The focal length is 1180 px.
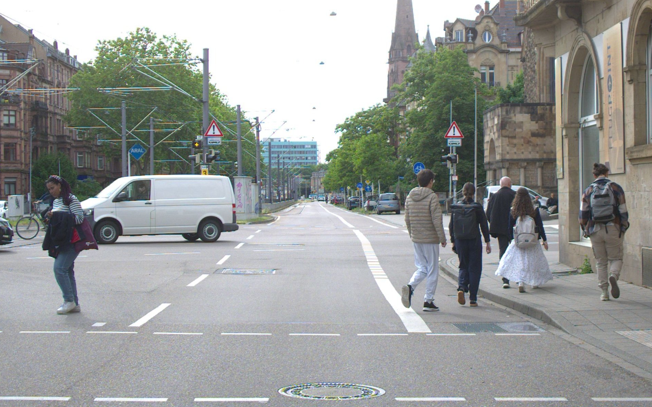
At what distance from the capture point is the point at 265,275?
21.7 m

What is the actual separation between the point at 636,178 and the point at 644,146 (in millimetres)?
675

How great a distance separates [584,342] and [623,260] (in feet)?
9.93

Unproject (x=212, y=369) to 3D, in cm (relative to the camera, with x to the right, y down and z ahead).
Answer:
(-94, 137, 975)

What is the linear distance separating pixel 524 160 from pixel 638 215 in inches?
2291

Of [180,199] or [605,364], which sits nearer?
[605,364]

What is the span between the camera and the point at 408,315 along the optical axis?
14.6 metres

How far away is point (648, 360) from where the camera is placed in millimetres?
10359

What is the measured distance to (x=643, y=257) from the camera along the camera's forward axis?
16.8m

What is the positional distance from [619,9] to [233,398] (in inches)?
456

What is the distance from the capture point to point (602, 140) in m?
21.0

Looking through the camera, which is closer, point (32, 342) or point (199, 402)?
point (199, 402)

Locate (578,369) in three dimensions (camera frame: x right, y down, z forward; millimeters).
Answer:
(2125, 1394, 9906)

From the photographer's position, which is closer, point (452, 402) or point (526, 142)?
point (452, 402)

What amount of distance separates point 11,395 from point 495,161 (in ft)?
235

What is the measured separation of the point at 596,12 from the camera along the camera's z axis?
1947cm

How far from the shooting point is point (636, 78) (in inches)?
670

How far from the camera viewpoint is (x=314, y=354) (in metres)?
10.8

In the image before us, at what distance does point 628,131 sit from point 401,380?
926 centimetres

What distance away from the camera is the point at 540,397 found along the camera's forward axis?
8.53m

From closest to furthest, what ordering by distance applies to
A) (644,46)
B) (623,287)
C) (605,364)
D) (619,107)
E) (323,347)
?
1. (605,364)
2. (323,347)
3. (623,287)
4. (644,46)
5. (619,107)

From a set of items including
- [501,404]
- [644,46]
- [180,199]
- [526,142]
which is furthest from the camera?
[526,142]

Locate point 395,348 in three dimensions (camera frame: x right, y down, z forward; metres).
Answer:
(0.66, 1.38, 11.27)
